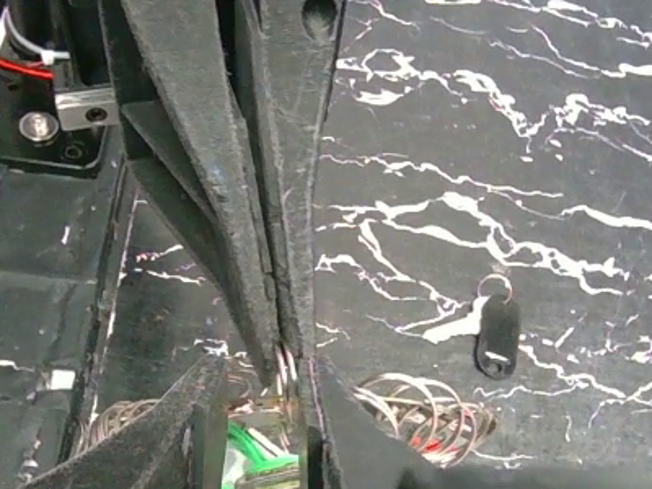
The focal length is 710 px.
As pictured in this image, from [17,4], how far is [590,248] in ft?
1.15

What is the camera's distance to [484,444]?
0.34 m

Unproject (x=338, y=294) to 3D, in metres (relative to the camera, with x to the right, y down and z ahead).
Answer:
(0.006, 0.026, 0.370)

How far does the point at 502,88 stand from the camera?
48.6 cm

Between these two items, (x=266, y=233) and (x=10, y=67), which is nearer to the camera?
(x=266, y=233)

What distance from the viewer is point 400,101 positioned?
457 mm

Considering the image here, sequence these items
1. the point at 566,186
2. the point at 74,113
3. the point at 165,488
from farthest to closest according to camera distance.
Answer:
the point at 566,186 → the point at 74,113 → the point at 165,488

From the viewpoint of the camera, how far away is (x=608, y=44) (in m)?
0.54

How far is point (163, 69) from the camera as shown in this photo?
14.2 cm

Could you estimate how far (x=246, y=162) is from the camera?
0.496 ft

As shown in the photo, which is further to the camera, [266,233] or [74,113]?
[74,113]

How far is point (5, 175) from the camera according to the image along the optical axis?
36.7 cm

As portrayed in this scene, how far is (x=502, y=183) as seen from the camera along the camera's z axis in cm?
43.8

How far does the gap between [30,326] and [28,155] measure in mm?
98

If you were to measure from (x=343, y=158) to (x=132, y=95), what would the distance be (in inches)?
9.90

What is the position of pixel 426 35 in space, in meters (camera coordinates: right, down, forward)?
(0.069, -0.144, 0.499)

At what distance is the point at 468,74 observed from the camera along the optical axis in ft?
1.59

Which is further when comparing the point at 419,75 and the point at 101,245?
the point at 419,75

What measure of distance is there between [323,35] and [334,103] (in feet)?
0.98

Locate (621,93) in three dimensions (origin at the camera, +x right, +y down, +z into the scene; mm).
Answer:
(207, -105, 509)

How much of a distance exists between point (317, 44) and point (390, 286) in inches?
9.48

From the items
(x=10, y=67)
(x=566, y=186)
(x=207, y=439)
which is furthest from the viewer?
(x=566, y=186)

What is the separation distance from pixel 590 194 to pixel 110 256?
292mm
